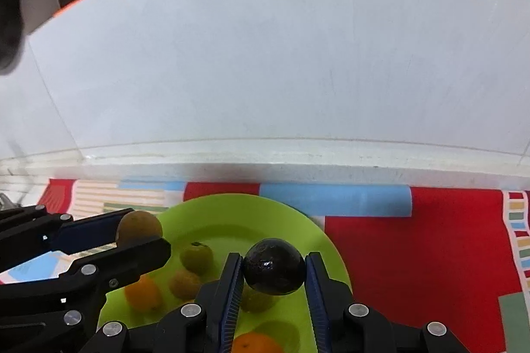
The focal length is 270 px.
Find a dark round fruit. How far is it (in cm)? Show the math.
Pixel: (274, 266)
Opposite edges: (242, 267), (305, 267)
Span in pixels = 305 - 242 = 63 px
Physical span ≈ 2.5 cm
Depth = focal length × physical span / span in pixels = 270 × 2.5 / 63 = 10.7 cm
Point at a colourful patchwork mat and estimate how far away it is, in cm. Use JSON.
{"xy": [420, 259], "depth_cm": 20.6}
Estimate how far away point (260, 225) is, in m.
0.240
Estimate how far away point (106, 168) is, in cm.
30.0
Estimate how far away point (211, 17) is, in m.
0.173
